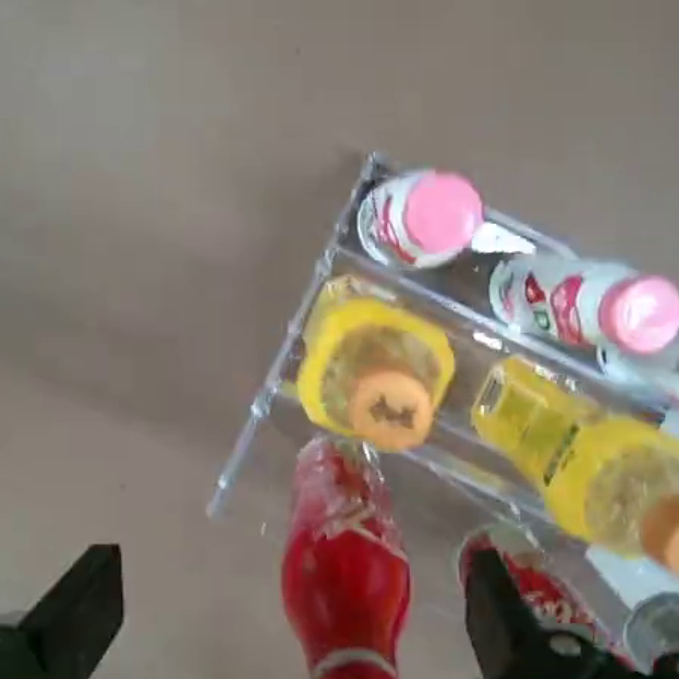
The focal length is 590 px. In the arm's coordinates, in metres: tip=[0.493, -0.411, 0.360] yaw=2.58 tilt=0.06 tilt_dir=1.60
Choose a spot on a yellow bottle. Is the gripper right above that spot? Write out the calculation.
Yellow bottle: at (617, 481)
Spot straight below the gripper: (312, 350)
Error right in the image ~ 0.134 m
Error up in the image ~ -0.017 m
Image right, in the arm's axes = (cos(yaw), sin(yaw)) = (cos(2.58), sin(2.58)) = (-0.846, 0.533)
Image up, in the arm's axes = (-sin(yaw), cos(yaw)) = (-0.533, -0.846)
Move = error right * image right + error up * image up = 0.134 * (-0.846, 0.533) + (-0.017) * (-0.533, -0.846) = (-0.104, 0.086) m
New position = tip + move = (0.493, -0.411) + (-0.104, 0.086) = (0.389, -0.325) m
Distance to move = sqrt((-0.104)**2 + 0.086**2) = 0.135 m
Lined up (within 0.02 m)? 0.135 >= 0.02, so no
